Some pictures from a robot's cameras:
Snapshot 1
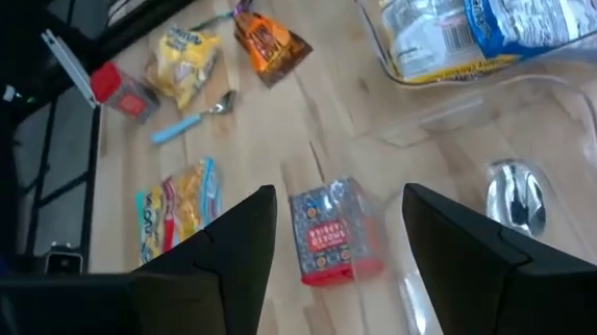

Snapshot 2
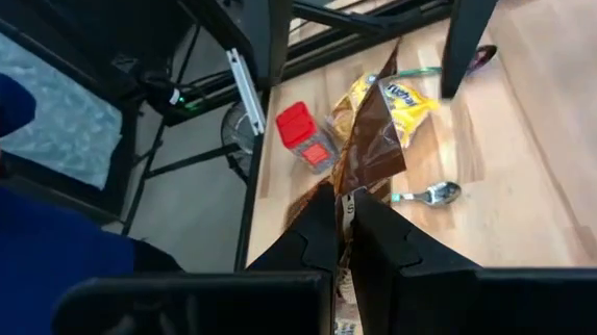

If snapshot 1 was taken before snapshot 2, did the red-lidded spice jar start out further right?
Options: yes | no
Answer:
no
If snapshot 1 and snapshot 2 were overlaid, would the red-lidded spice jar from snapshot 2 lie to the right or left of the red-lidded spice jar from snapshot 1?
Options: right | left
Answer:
right
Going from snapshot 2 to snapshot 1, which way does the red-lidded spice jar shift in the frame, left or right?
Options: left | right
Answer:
left
